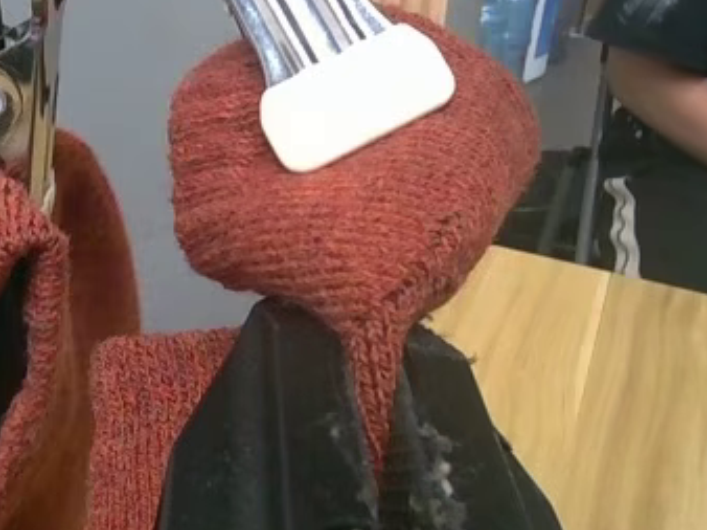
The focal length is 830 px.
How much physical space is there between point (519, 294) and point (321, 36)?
0.43 m

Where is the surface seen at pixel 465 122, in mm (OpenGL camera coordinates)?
(12, 16, -92)

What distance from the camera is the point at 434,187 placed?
8.5 cm

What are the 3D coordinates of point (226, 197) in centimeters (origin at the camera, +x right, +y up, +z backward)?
(-1.4, 0.7, -8.7)

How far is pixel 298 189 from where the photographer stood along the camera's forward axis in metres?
0.08

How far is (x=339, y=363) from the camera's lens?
72 millimetres

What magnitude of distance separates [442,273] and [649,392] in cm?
36.3

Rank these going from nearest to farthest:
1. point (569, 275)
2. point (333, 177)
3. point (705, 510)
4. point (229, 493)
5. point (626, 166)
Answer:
point (229, 493) < point (333, 177) < point (705, 510) < point (569, 275) < point (626, 166)

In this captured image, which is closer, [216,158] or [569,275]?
[216,158]

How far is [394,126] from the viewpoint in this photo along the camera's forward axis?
0.290ft

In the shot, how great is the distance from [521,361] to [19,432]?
36.7 centimetres

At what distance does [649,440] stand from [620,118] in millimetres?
678

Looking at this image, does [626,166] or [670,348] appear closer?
[670,348]

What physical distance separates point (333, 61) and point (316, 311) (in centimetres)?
2.9

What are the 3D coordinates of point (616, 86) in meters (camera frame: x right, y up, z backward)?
(0.291, 0.199, -0.958)

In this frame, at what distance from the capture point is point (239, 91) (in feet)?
0.30

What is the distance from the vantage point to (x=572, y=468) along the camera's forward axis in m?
0.37

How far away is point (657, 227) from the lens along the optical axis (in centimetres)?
92.9

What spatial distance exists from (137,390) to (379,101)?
0.06 meters

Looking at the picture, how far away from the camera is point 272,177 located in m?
0.09

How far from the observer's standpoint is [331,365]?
71 millimetres

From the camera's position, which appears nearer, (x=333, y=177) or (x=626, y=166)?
(x=333, y=177)

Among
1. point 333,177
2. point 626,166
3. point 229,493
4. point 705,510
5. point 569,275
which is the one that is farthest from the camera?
point 626,166
